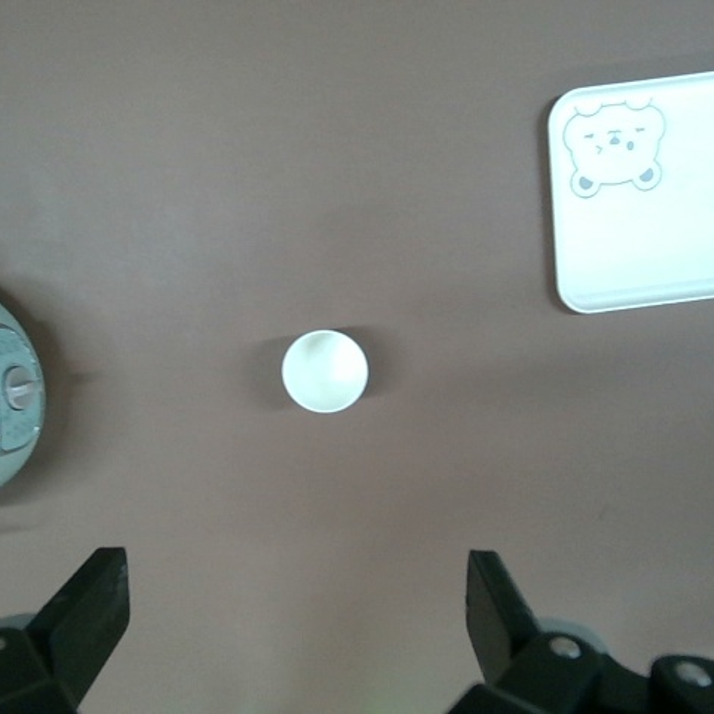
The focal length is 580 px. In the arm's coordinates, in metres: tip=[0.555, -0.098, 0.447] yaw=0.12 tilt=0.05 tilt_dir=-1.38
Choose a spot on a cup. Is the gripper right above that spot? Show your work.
Cup: pixel (323, 365)
Going straight down, the gripper lands at: (321, 369)
Error right in the picture ≈ 0.002 m
Error up in the picture ≈ 0.005 m
Picture right, in the arm's axes = (cos(yaw), sin(yaw)) = (cos(0.12), sin(0.12)) = (0.993, 0.120)
Picture up, in the arm's axes = (-sin(yaw), cos(yaw)) = (-0.120, 0.993)
Move = error right * picture right + error up * picture up = 0.002 * (0.993, 0.120) + 0.005 * (-0.120, 0.993) = (0.001, 0.005) m
Goal = tip + move = (0.555, -0.098) + (0.001, 0.005) = (0.556, -0.093) m
Length of the move = sqrt(0.001^2 + 0.005^2) = 0.005 m
Lined up (within 0.02 m)? 0.005 < 0.02, so yes
